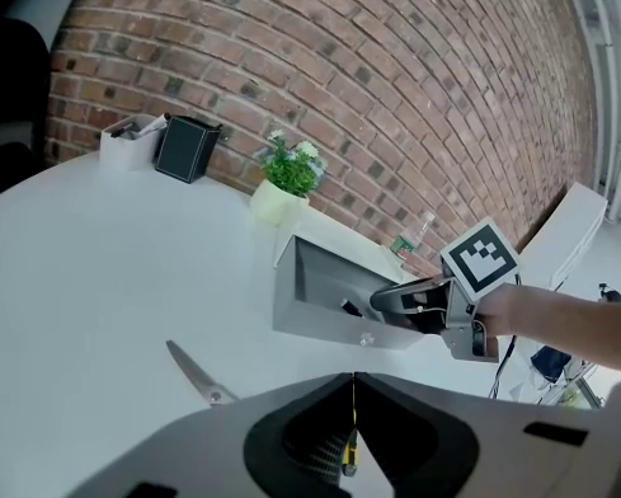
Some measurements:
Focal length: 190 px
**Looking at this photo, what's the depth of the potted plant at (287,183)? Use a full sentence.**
Relative to the camera, the potted plant at (287,183) sits at a depth of 40 centimeters.

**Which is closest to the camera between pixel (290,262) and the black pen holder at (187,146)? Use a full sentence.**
Weighing pixel (290,262) against the black pen holder at (187,146) for camera distance, the nearer is pixel (290,262).

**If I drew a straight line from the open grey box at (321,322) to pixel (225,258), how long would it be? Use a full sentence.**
A straight line from the open grey box at (321,322) to pixel (225,258) would be 16 centimeters long.

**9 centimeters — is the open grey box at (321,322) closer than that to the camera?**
Nope

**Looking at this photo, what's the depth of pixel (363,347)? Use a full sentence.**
In camera coordinates, pixel (363,347) has a depth of 24 centimeters.

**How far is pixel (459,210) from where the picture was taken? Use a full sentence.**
Pixel (459,210) has a depth from the camera of 62 centimeters.

